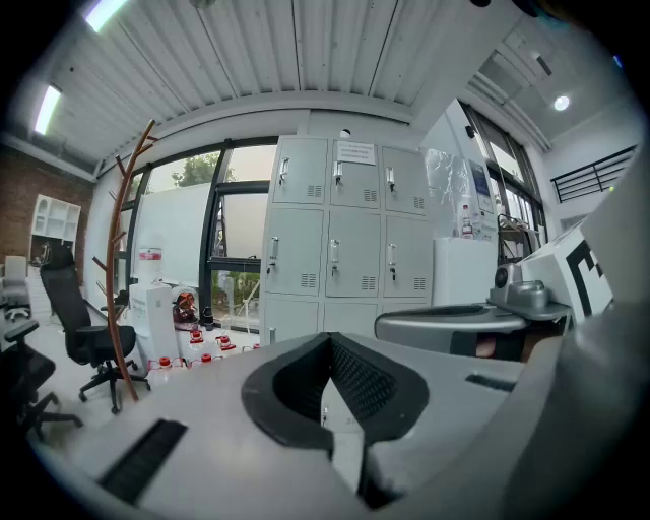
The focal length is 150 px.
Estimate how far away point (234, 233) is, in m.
1.548
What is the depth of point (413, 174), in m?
0.771
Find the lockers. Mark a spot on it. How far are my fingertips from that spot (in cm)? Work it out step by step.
Where the fingertips would meet: pixel (337, 330), depth ≈ 11.0 cm
Lockers: pixel (349, 244), depth ≈ 73.3 cm
Forward = object depth - fingertip depth = 73.3 - 11.0 = 62.3 cm
Right of the fingertips ≈ 10.4 cm
Down from the fingertips ≈ -12.9 cm
Straight-line distance = sqrt(forward^2 + right^2 + down^2) = sqrt(62.3^2 + 10.4^2 + (-12.9)^2) = 64.5 cm
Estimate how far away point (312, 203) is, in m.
0.735
